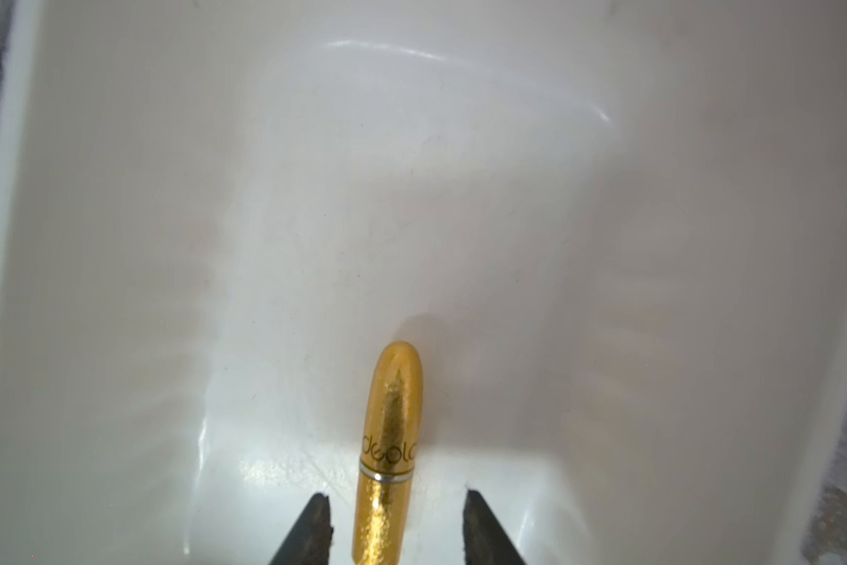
How much left-right adjustment before the fingers are lined up with the gold lipstick at (382, 490)? Report lengths in millimetres. Format: JSON Count left as positive.
Answer: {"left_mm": 7}
How far should I advance the hand so its fingertips are level with the gold lipstick at (382, 490)? Report lengths in millimetres. Format: JSON
Answer: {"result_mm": 18}
